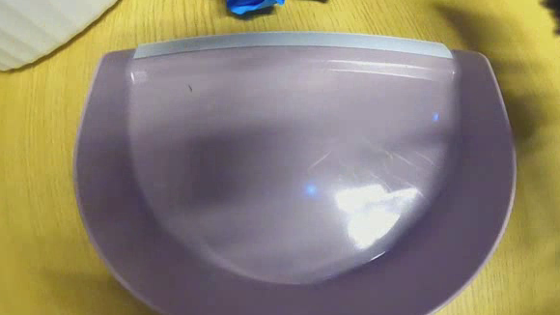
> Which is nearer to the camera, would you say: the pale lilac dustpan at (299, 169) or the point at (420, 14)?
The pale lilac dustpan at (299, 169) is nearer.
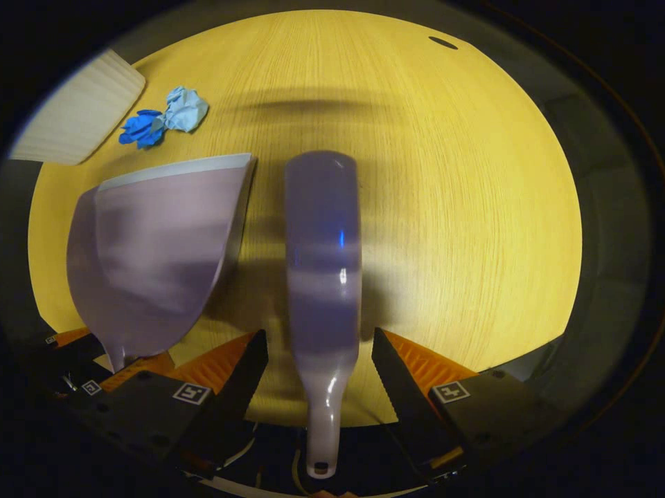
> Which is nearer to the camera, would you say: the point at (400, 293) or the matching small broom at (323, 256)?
The matching small broom at (323, 256) is nearer.
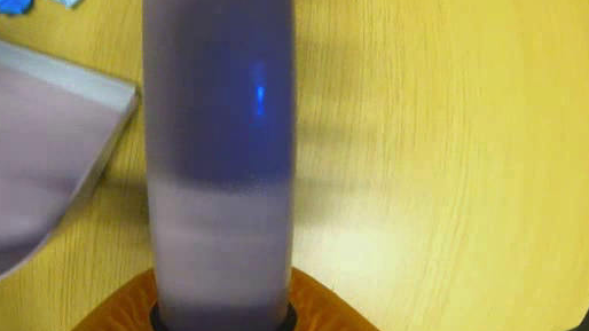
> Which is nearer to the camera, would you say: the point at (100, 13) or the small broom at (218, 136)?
The small broom at (218, 136) is nearer.
